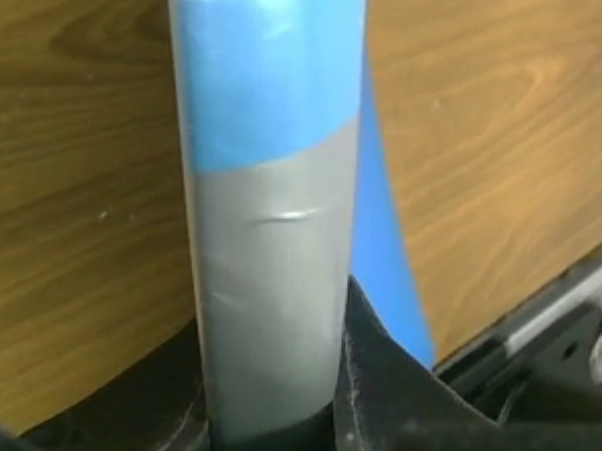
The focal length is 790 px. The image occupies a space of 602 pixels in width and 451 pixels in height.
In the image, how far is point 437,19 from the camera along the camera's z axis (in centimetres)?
36.0

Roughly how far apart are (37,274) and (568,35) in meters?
0.319

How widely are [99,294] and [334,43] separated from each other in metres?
0.212

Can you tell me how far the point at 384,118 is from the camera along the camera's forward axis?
344mm

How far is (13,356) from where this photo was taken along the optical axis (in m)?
0.250

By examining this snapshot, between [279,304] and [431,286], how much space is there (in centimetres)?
30.7

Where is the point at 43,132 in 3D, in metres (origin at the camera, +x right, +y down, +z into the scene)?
(-0.080, -0.029, 0.247)

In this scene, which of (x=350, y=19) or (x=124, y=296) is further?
(x=124, y=296)

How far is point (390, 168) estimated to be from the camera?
1.152 feet

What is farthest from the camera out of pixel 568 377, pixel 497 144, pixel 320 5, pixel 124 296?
pixel 568 377

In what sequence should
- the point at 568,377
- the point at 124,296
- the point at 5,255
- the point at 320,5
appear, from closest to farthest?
the point at 320,5 < the point at 5,255 < the point at 124,296 < the point at 568,377

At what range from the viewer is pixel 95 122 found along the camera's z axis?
0.846ft

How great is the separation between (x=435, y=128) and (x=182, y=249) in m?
0.144

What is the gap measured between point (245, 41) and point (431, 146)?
0.308 m

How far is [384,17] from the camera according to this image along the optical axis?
33.7 centimetres

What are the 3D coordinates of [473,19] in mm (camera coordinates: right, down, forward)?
(84, -100, 376)

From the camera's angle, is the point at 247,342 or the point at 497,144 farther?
the point at 497,144

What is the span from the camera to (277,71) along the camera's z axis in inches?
2.69

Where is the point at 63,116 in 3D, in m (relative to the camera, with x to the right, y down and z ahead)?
(-0.075, -0.035, 0.250)

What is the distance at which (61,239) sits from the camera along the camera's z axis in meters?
0.255

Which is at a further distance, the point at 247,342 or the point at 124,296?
the point at 124,296

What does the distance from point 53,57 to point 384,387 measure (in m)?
0.191

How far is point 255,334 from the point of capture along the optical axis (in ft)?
0.269
